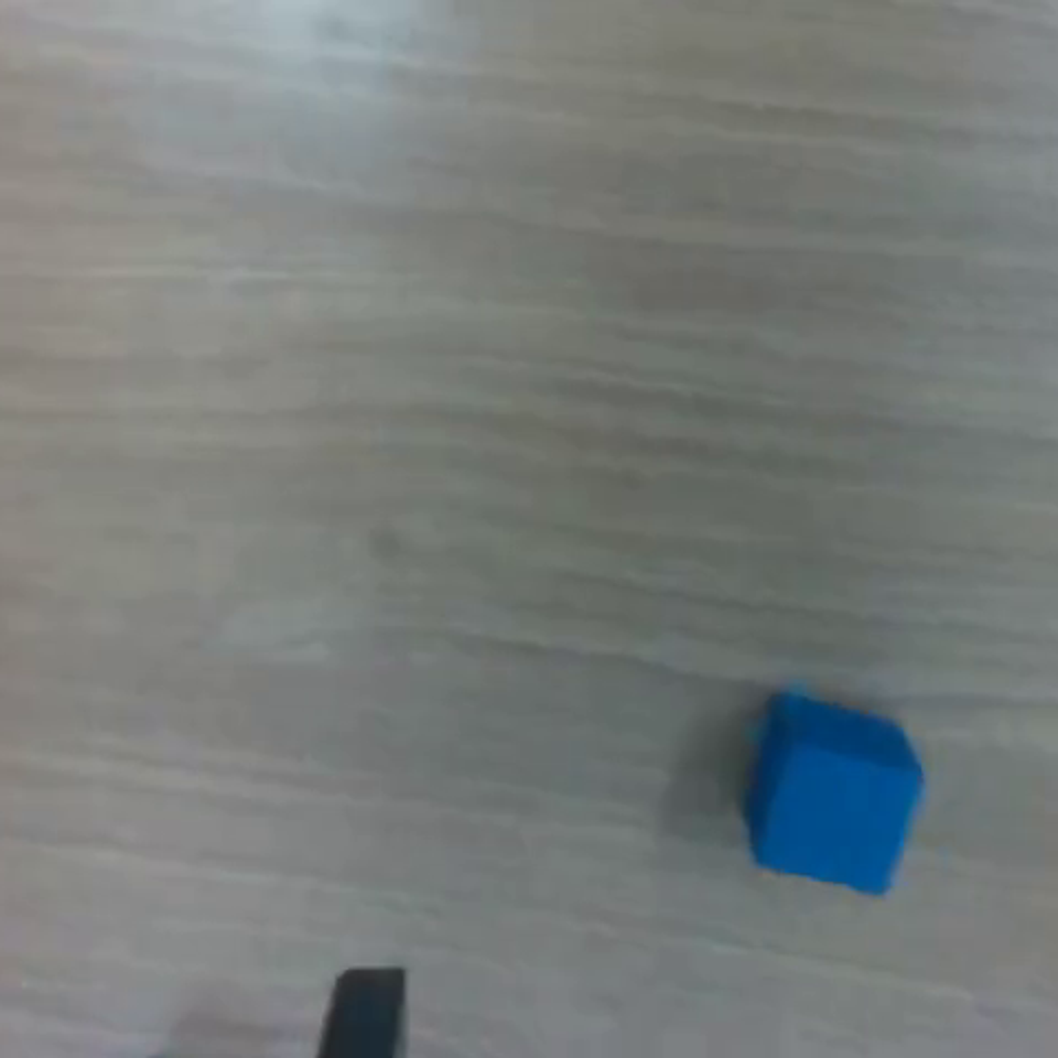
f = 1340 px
The dark blue cube located at [836, 781] measures 0.031 meters across.
From the lens, the dark blue cube located at [836, 781] is about 0.246 meters away.
